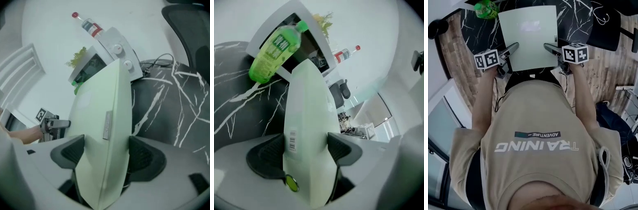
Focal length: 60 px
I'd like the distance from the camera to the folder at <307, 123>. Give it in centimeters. 7.3
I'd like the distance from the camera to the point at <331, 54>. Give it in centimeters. 22.3
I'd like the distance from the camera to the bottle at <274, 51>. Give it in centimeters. 9.0
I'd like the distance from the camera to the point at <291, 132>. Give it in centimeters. 7.5
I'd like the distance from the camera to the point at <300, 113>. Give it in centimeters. 7.8
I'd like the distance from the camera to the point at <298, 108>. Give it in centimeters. 8.3
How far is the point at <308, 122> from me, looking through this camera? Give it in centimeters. 7.4
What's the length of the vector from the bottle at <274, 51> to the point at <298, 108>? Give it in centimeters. 14.2
